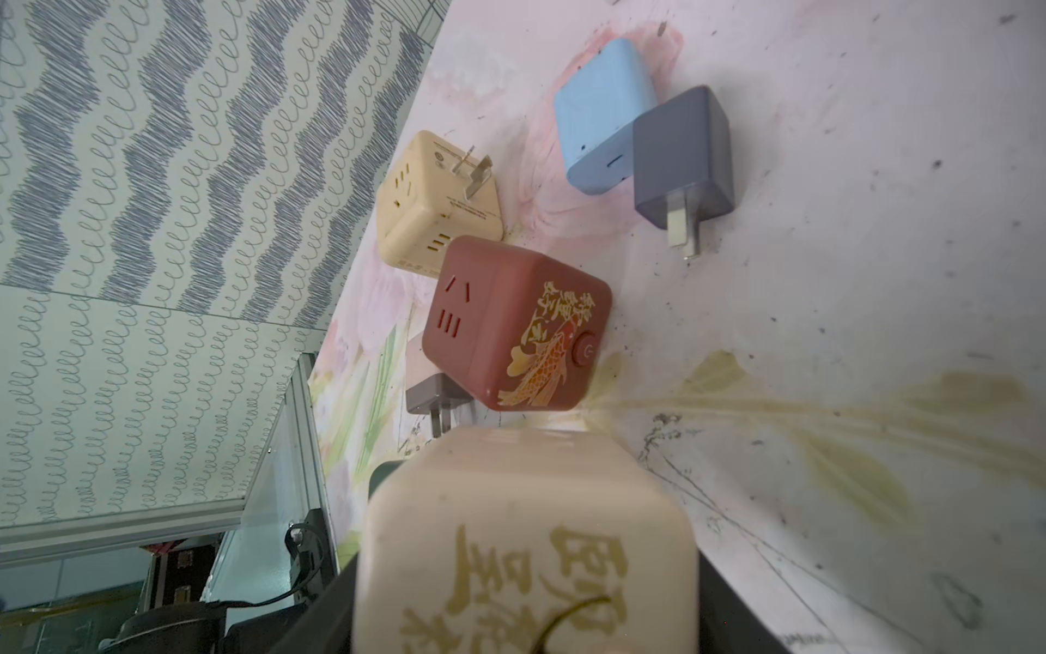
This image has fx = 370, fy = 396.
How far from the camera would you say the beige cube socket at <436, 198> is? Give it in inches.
I'd estimate 7.6 inches.

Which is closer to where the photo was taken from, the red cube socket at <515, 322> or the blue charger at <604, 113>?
The red cube socket is closest.

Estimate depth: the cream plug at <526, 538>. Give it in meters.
Roughly 0.058 meters.

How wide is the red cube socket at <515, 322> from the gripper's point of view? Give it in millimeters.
Roughly 76 millimeters.

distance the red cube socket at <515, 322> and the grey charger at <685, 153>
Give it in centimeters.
About 7.8 centimeters, straight-line.

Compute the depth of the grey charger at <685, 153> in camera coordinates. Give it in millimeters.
Looks like 122 millimeters.

